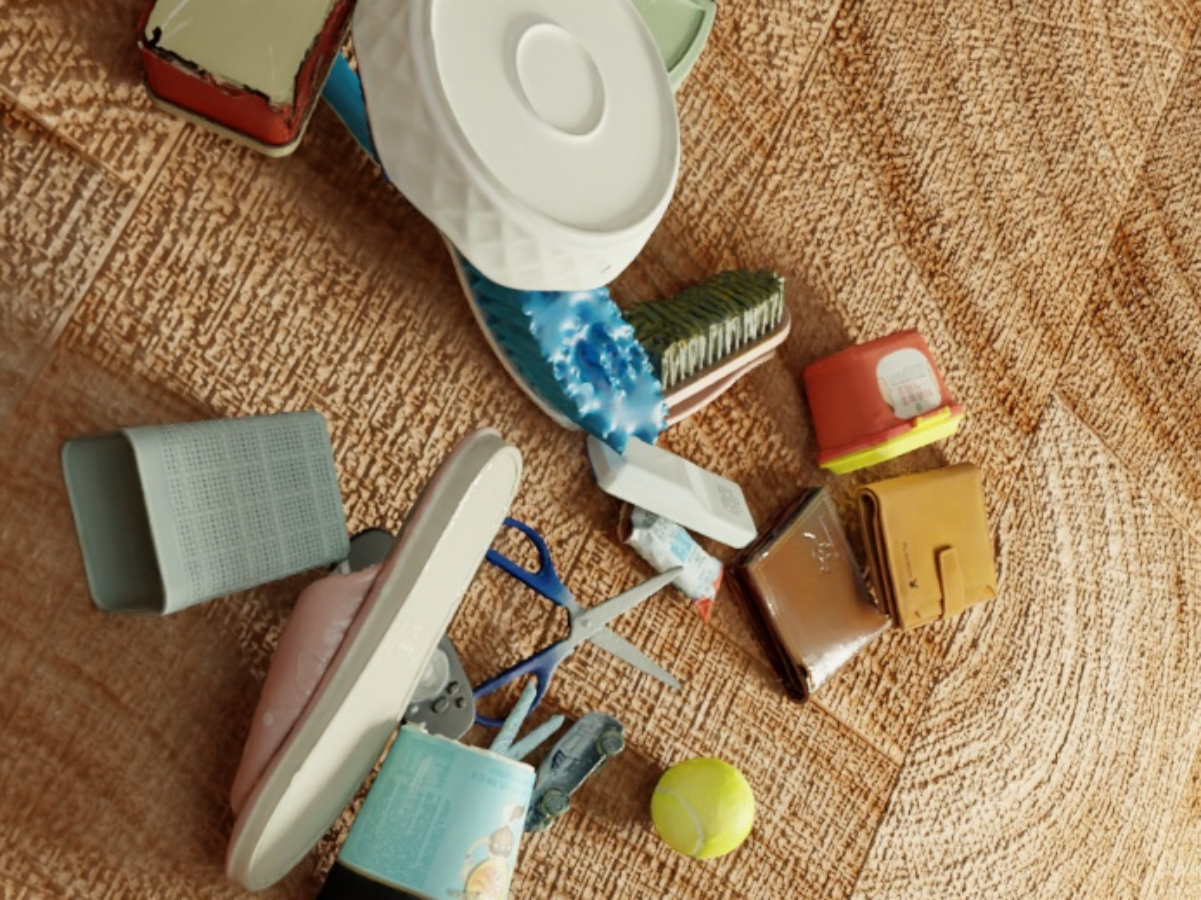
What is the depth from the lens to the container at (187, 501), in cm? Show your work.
Opposite edges: (76, 533), (338, 484)
Real size across the view ≈ 13.4 cm
Size in the image = sqrt((338 - 76)^2 + (533 - 484)^2) = 267 px
Focal length ≈ 1590 px
Depth = focal length * real size / size in the image = 1590 * 13.4 / 267 = 79.8 cm
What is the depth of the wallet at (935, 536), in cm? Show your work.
Opposite edges: (915, 473), (941, 619)
Real size across the view ≈ 10.7 cm
Size in the image = sqrt((941 - 915)^2 + (619 - 473)^2) = 148 px
Depth = focal length * real size / size in the image = 1590 * 10.7 / 148 = 115.0 cm
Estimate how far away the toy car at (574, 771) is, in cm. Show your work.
Opposite edges: (620, 722), (524, 828)
Real size across the view ≈ 8.7 cm
Size in the image = sqrt((620 - 524)^2 + (828 - 722)^2) = 143 px
Depth = focal length * real size / size in the image = 1590 * 8.7 / 143 = 96.7 cm
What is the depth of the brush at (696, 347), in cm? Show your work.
Opposite edges: (636, 338), (783, 281)
Real size across the view ≈ 10.0 cm
Size in the image = sqrt((783 - 636)^2 + (338 - 281)^2) = 158 px
Depth = focal length * real size / size in the image = 1590 * 10.0 / 158 = 100.6 cm
